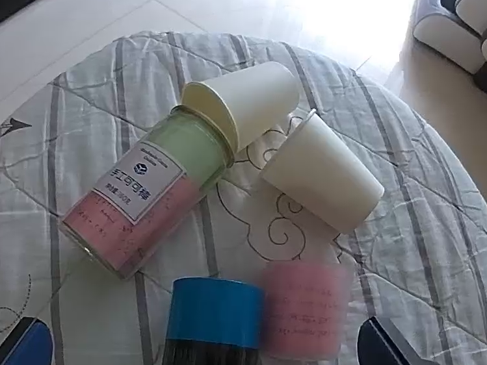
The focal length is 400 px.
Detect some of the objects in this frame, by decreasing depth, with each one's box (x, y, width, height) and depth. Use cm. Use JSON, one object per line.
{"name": "white paper cup", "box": [181, 62, 119, 91], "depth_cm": 31.5}
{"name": "white paper cup", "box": [262, 110, 122, 123], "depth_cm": 30.2}
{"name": "pink cup", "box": [261, 260, 91, 100], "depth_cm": 26.4}

